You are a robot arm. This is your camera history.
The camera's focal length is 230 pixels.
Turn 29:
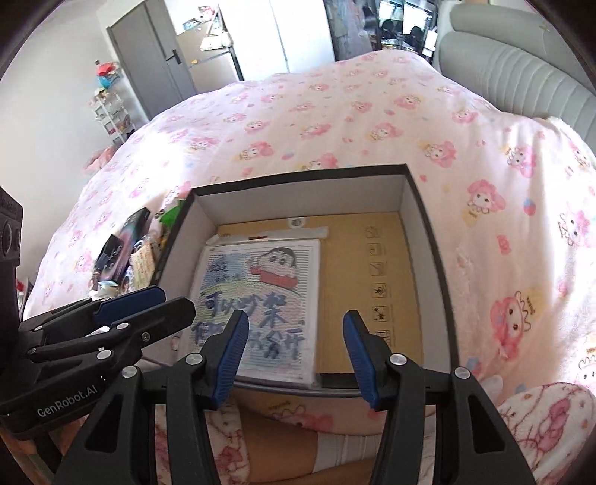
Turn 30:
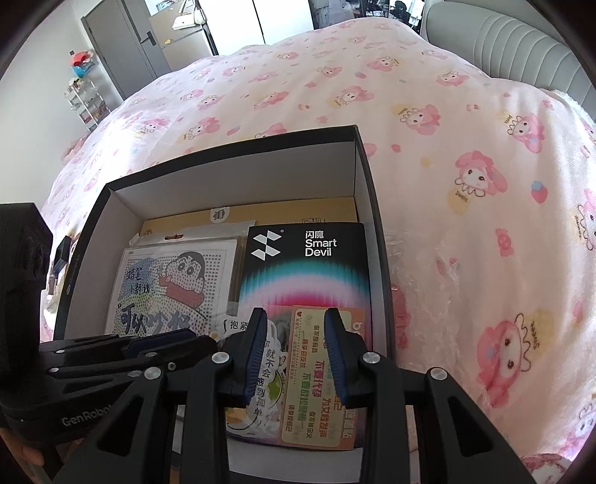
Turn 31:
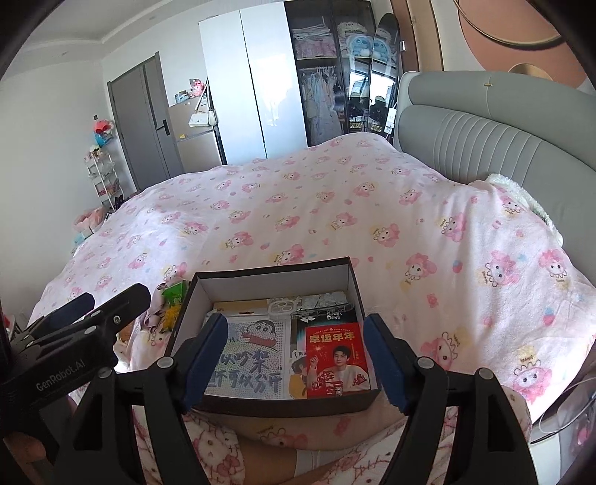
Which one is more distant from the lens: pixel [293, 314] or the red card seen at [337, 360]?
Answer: pixel [293, 314]
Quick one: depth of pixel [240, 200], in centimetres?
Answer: 91.0
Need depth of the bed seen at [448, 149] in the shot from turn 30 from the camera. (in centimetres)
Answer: 24.1
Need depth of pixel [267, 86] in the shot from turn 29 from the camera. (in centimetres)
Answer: 79.6
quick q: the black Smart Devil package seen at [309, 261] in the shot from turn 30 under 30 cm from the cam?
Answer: yep
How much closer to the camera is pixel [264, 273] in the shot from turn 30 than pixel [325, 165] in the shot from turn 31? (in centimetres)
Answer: 84.9
